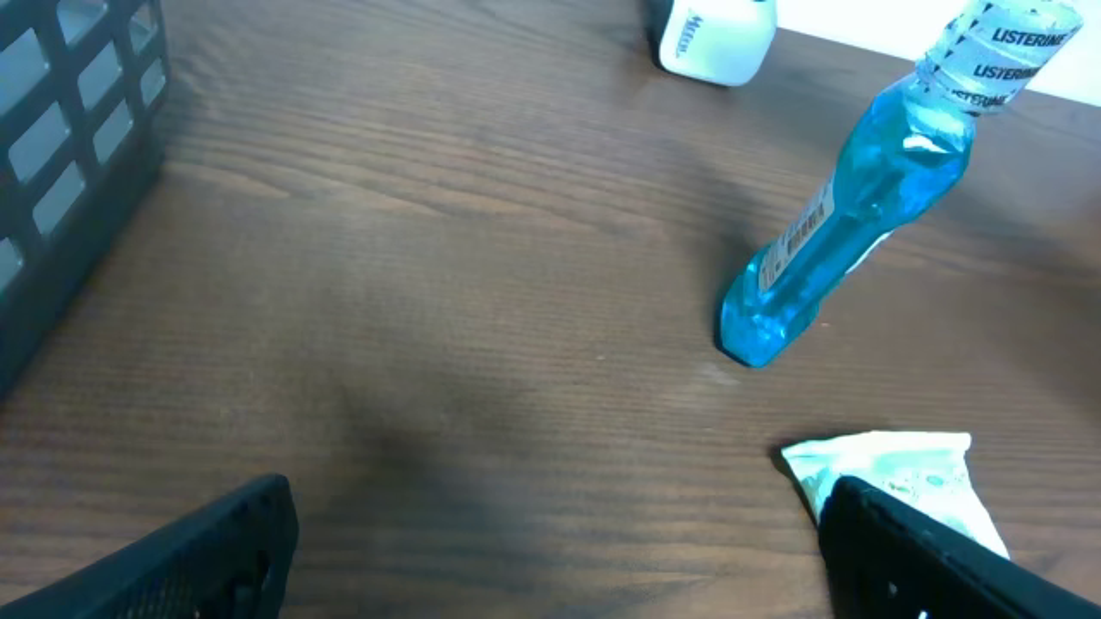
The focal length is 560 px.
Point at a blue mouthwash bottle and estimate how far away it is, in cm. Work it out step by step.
Position in the image: (900, 169)
Edge pixels: (848, 139), (932, 206)
Span in pixels = sqrt((932 - 848)^2 + (206 - 139)^2) = 107 px
True span ≈ 3.8 cm
Distance = focal length * true span / span in pixels = 560 * 3.8 / 107 = 19.9 cm
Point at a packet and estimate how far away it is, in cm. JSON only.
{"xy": [912, 463], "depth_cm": 23.1}
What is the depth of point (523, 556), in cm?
19.6
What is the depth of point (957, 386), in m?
0.31
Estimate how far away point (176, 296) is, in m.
0.22
